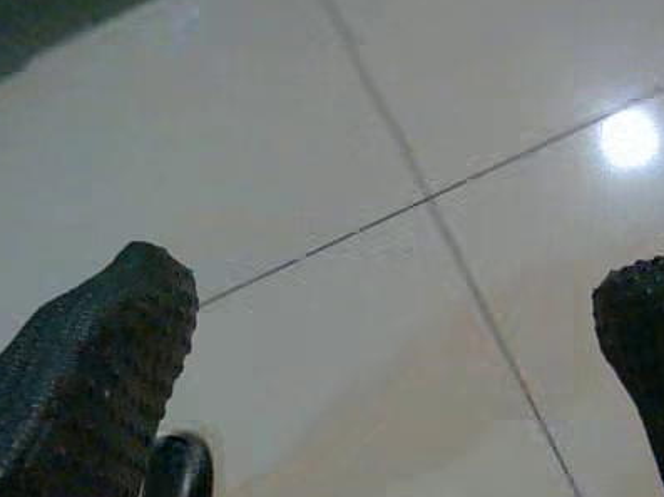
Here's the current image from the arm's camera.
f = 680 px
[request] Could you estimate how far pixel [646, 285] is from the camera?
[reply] About 9.1 cm
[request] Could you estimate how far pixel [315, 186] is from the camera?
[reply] About 71.8 cm
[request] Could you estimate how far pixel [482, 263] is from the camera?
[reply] About 66.9 cm
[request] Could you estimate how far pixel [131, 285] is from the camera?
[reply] About 8.8 cm
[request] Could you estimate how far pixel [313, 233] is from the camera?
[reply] About 70.5 cm
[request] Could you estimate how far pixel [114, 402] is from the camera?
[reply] About 7.7 cm
